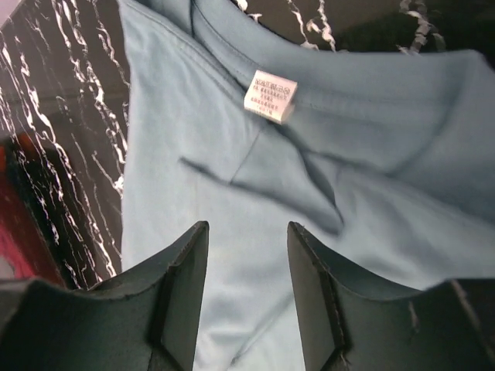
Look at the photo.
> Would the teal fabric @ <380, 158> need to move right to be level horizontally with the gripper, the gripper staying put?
No
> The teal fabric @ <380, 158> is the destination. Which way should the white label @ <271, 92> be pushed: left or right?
Right
